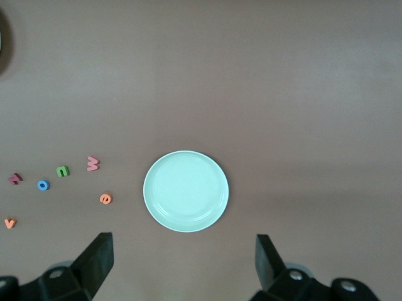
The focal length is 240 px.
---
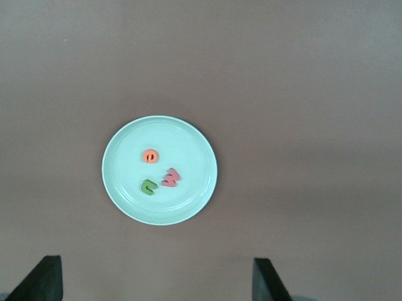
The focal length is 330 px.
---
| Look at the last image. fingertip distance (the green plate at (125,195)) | 433 millimeters |
